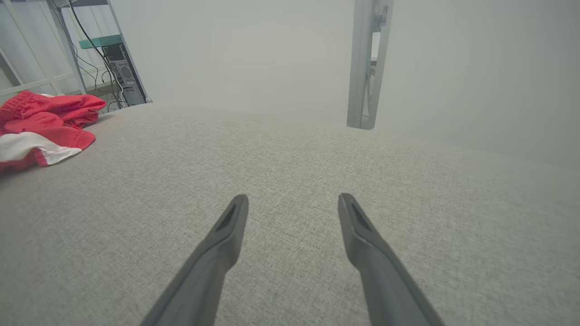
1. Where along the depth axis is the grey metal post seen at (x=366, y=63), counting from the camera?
19.7 in.
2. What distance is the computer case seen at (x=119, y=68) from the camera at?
55.0 in.
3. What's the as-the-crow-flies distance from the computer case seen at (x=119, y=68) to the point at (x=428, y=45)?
68.4 in.
